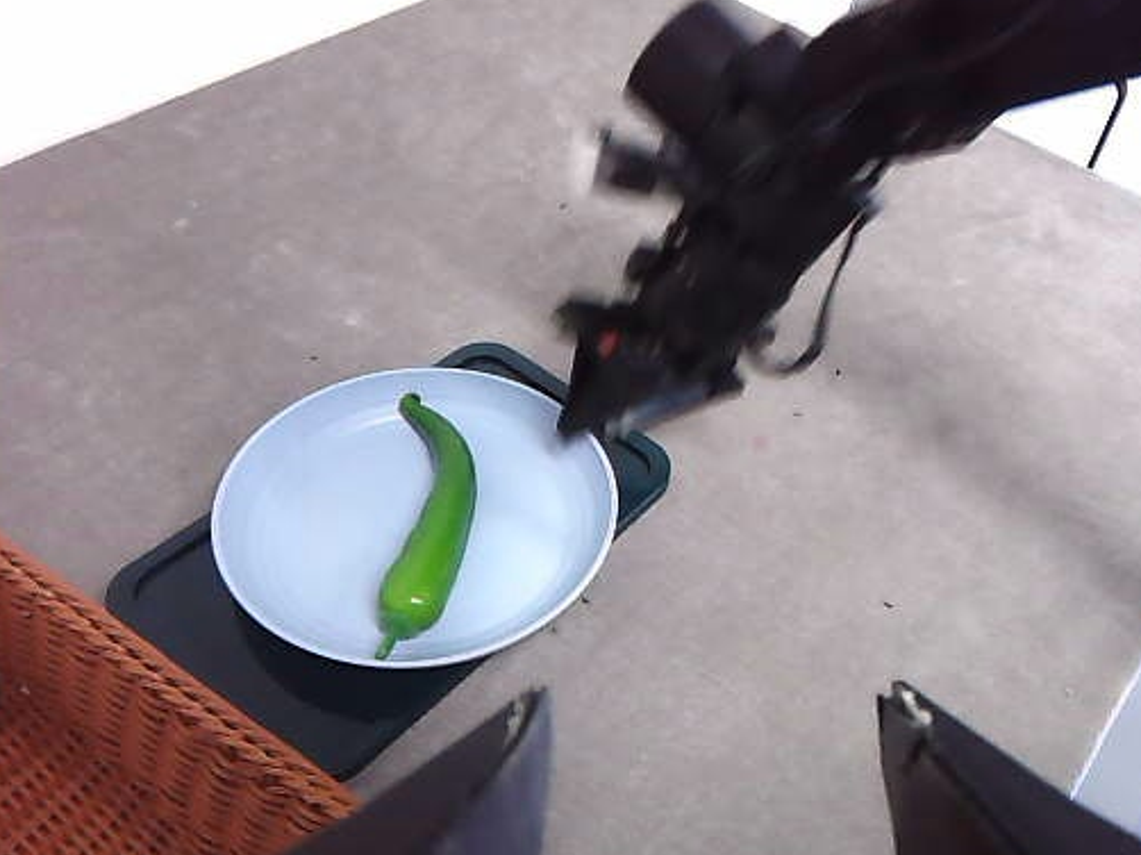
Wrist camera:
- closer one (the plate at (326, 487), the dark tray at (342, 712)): dark tray
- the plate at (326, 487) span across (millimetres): 200
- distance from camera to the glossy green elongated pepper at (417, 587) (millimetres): 504
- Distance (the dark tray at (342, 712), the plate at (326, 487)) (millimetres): 139
